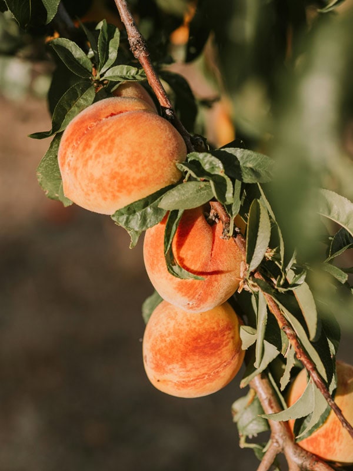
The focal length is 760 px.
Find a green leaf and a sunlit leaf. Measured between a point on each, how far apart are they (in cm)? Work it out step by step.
Green leaf: at (297, 326), depth: about 45.2 cm
Sunlit leaf: at (52, 173), depth: about 52.9 cm
Difference across the image: about 18.7 cm
Depth difference = 52.9 - 45.2 = 7.7 cm
Distance = sqrt(difference across the image^2 + depth difference^2) = sqrt(18.7^2 + 7.7^2) = 20.2 cm
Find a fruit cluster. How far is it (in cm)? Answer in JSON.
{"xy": [126, 176], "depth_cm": 45.2}
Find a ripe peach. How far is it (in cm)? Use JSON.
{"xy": [117, 155], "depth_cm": 45.2}
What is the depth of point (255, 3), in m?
0.580
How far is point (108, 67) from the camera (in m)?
0.498
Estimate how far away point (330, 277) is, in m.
0.489
